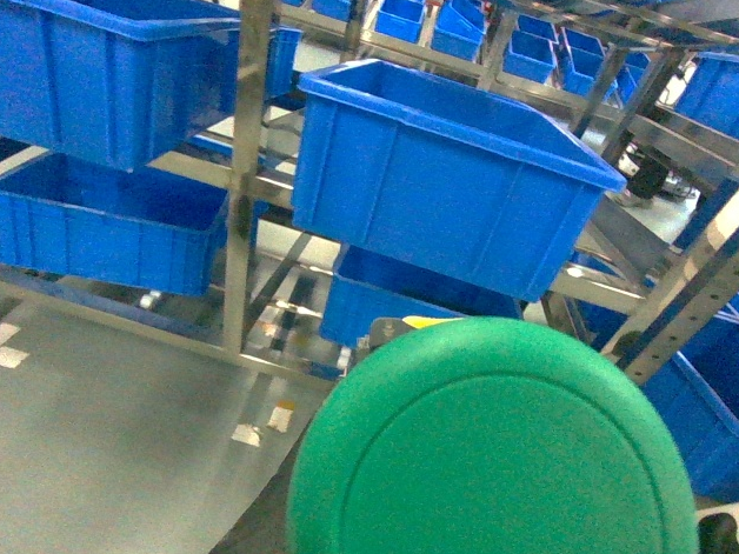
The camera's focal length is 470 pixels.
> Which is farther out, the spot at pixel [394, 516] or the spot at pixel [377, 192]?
the spot at pixel [377, 192]
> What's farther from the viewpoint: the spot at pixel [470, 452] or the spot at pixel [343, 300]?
the spot at pixel [343, 300]
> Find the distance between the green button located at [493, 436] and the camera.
7 cm
